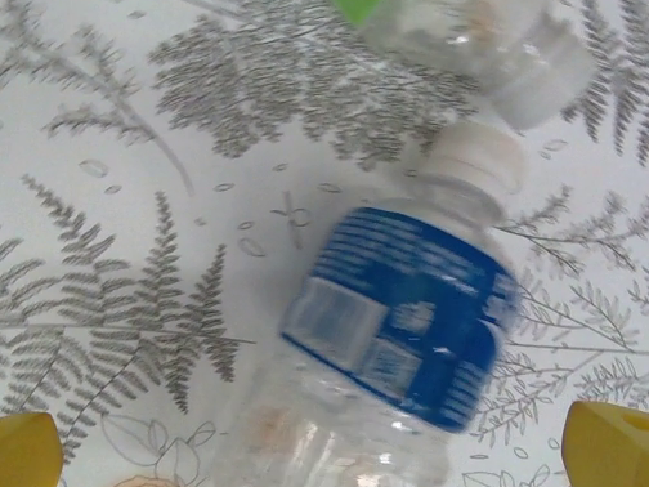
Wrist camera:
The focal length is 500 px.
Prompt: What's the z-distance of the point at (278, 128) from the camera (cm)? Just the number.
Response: 18.0

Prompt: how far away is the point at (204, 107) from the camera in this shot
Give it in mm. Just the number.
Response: 173

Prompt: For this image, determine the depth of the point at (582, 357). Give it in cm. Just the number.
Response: 21.6

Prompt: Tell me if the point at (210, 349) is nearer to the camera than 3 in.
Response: no

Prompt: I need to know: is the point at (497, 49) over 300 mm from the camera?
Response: no

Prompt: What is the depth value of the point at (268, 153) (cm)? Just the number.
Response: 17.9

